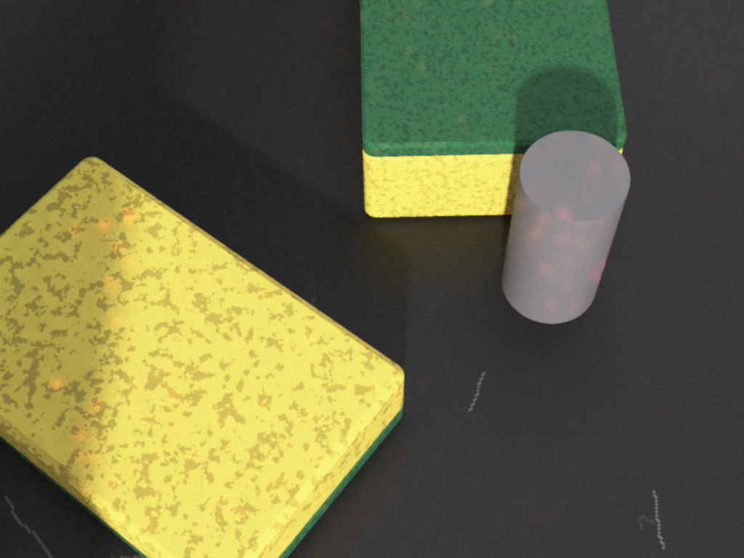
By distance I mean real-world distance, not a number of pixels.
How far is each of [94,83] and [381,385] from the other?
151 millimetres

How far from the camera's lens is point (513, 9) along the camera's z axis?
337 mm

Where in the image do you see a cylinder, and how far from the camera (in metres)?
[563,224], 0.284 metres

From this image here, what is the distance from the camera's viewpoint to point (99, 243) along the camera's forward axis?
31.2cm

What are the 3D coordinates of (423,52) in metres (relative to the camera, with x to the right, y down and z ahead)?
(0.015, -0.064, 0.329)

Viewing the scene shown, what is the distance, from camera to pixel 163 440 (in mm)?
284

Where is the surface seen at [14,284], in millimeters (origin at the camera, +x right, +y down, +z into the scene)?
(-94, 1, 306)

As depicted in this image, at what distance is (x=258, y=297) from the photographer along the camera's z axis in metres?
0.304

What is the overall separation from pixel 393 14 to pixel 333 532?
0.147m

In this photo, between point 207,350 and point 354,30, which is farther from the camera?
point 354,30

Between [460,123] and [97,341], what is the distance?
11.2 centimetres

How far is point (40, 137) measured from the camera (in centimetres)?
36.2

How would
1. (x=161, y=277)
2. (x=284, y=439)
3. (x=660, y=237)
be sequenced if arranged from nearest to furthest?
(x=284, y=439)
(x=161, y=277)
(x=660, y=237)

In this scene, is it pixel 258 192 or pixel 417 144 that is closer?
pixel 417 144

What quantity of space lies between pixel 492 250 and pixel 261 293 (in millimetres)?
74

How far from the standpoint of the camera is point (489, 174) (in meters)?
0.325

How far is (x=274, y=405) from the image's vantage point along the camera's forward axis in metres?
0.288

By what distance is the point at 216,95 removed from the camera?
0.370 m
